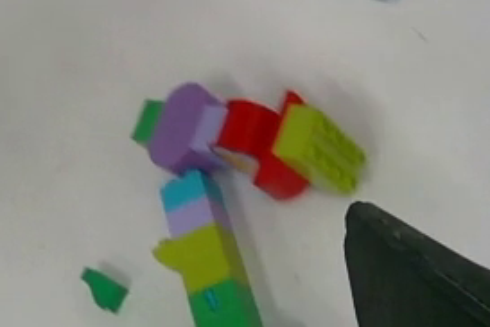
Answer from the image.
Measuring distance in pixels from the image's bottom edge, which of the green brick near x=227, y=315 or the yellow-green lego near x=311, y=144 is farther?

the yellow-green lego

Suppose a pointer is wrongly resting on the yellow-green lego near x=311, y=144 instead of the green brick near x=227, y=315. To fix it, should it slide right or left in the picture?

left

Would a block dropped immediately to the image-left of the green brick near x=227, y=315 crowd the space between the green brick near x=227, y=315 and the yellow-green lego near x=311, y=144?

no

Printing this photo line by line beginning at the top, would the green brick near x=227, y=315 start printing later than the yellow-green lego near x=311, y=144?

yes

